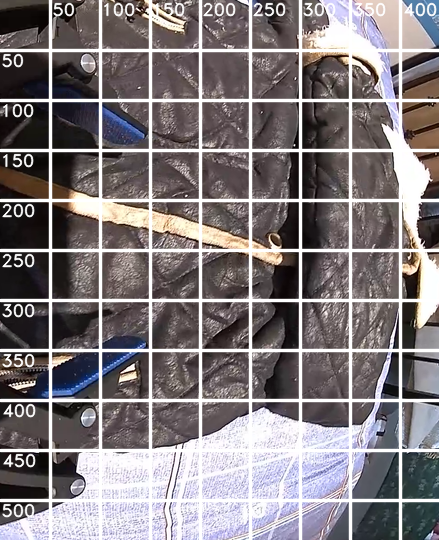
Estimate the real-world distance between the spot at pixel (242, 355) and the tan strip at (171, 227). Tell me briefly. Close to 9.2 cm.
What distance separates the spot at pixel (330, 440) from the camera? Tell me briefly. Approximately 29.8 cm.
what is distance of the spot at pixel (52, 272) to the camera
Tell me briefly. Estimated at 12.3 cm.
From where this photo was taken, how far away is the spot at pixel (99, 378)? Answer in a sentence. It's roughly 8.2 cm from the lens.
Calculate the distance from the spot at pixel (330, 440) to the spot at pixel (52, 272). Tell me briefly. Straight line: 37.0 cm.
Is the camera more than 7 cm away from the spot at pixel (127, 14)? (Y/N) Y.
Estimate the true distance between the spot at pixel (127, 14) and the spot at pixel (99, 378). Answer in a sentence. My estimate is 22.2 cm.
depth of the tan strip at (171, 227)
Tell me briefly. Maybe 14.9 cm.
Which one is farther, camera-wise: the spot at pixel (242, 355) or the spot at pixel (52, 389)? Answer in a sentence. The spot at pixel (242, 355) is farther.
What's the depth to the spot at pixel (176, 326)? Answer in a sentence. It's roughly 15.6 cm from the lens.
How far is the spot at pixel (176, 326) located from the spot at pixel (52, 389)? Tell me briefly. Around 9.4 cm.
